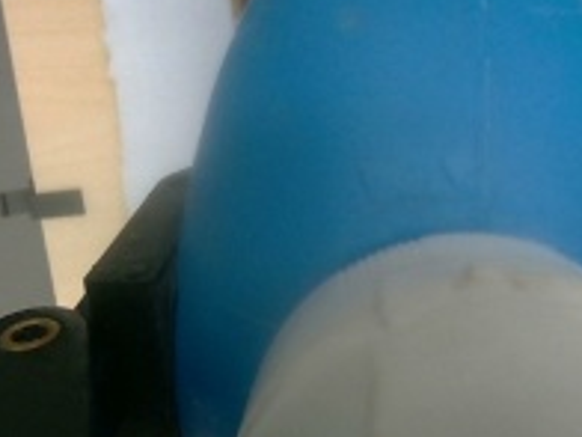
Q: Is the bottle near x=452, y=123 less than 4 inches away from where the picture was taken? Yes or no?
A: yes
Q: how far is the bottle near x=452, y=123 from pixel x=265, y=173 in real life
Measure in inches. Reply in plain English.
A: approx 0.8 inches
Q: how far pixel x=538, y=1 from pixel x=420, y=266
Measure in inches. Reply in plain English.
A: Roughly 1.3 inches in a straight line.
